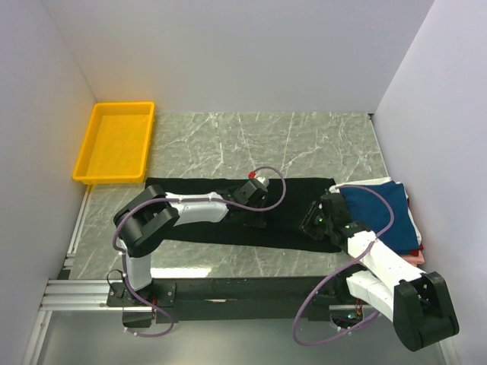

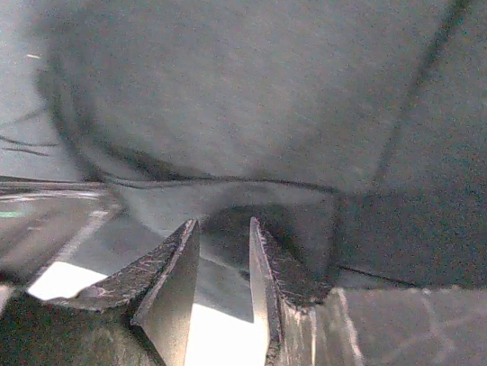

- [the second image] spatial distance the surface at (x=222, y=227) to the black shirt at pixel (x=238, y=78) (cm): 6.8
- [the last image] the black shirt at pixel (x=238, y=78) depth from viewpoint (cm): 14.5
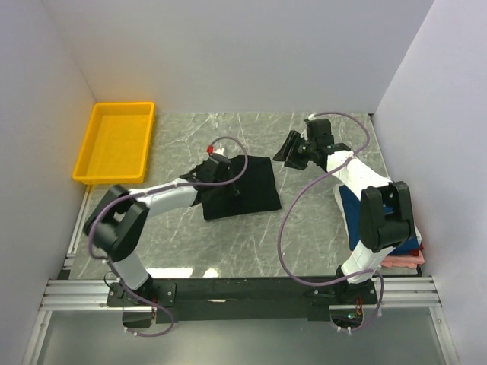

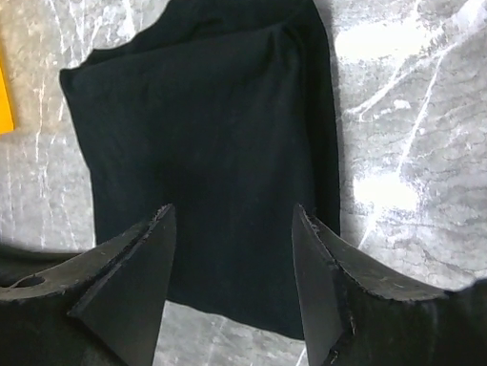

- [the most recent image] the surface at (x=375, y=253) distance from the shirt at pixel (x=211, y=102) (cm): 15.4
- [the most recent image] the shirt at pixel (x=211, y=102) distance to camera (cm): 27.2
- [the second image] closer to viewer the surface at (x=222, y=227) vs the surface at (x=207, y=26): surface at (x=207, y=26)
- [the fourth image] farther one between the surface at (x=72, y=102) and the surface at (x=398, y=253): surface at (x=72, y=102)
